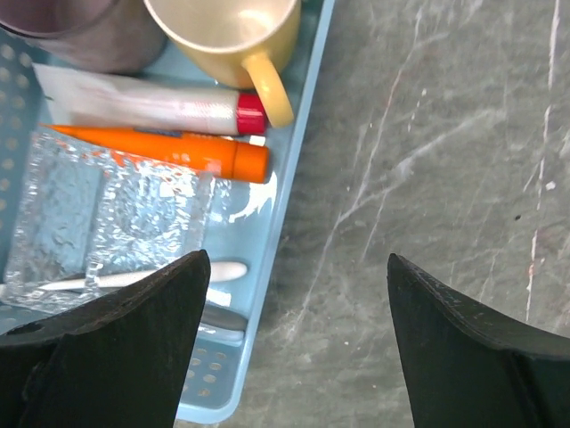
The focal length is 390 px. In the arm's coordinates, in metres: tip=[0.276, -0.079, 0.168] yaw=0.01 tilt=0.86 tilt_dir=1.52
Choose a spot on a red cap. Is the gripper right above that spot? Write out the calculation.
Red cap: at (251, 115)
Spot straight below the gripper: (293, 231)
Gap right in the image ≈ -0.030 m
Gap up in the image ≈ 0.083 m
Image right, in the arm's axes = (cos(yaw), sin(yaw)) = (cos(0.01), sin(0.01)) = (1.000, 0.010)
Image up, in the arm's axes = (-sin(yaw), cos(yaw)) = (-0.010, 1.000)
Move = gap right × image right + gap up × image up = -0.030 × (1.000, 0.010) + 0.083 × (-0.010, 1.000) = (-0.031, 0.083) m
Goal = tip + move = (0.276, -0.079) + (-0.031, 0.083) = (0.245, 0.004) m
Distance to move = √((-0.031)² + 0.083²) = 0.089 m
Lined up (within 0.02 m)? 0.089 ≥ 0.02, so no
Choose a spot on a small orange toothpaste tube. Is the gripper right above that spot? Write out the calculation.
Small orange toothpaste tube: at (236, 160)
Spot straight below the gripper: (293, 231)
Gap right in the image ≈ -0.040 m
Gap up in the image ≈ 0.052 m
Image right, in the arm's axes = (cos(yaw), sin(yaw)) = (cos(0.01), sin(0.01)) = (1.000, 0.010)
Image up, in the arm's axes = (-sin(yaw), cos(yaw)) = (-0.010, 1.000)
Move = gap right × image right + gap up × image up = -0.040 × (1.000, 0.010) + 0.052 × (-0.010, 1.000) = (-0.041, 0.052) m
Goal = tip + move = (0.276, -0.079) + (-0.041, 0.052) = (0.235, -0.027) m
Distance to move = √((-0.041)² + 0.052²) = 0.066 m
Lined up (within 0.02 m)? 0.066 ≥ 0.02, so no
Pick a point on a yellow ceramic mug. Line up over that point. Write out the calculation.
Yellow ceramic mug: at (254, 49)
Spot straight below the gripper: (293, 231)
Gap right in the image ≈ -0.021 m
Gap up in the image ≈ 0.100 m
Image right, in the arm's axes = (cos(yaw), sin(yaw)) = (cos(0.01), sin(0.01)) = (1.000, 0.010)
Image up, in the arm's axes = (-sin(yaw), cos(yaw)) = (-0.010, 1.000)
Move = gap right × image right + gap up × image up = -0.021 × (1.000, 0.010) + 0.100 × (-0.010, 1.000) = (-0.022, 0.100) m
Goal = tip + move = (0.276, -0.079) + (-0.022, 0.100) = (0.254, 0.021) m
Distance to move = √((-0.022)² + 0.100²) = 0.102 m
Already lined up (within 0.02 m)? 0.102 ≥ 0.02, so no
